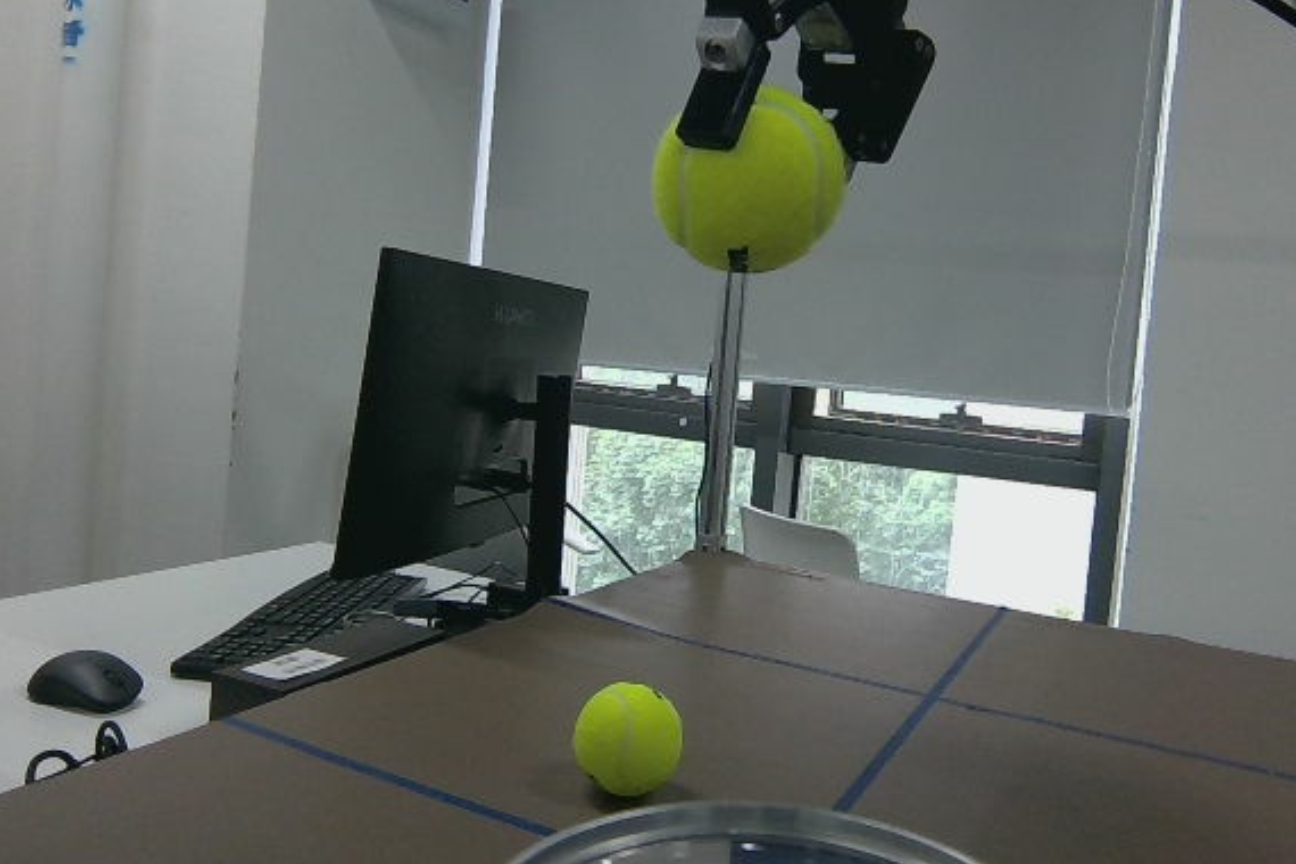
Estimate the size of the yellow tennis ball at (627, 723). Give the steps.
Real size ≈ 6.6 cm
Edges: (627, 683), (627, 796)
Apparent size = 796 - 683 = 113 px
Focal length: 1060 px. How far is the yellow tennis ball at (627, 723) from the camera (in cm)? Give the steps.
Distance from the camera = focal length · real size / apparent size = 1060 · 6.6 / 113 = 61.9 cm
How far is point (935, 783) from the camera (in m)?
0.719
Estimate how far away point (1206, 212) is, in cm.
227.2
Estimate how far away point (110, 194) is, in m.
2.328
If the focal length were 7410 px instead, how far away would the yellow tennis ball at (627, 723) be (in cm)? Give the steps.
Distance from the camera = focal length · real size / apparent size = 7410 · 6.6 / 113 = 432.8 cm
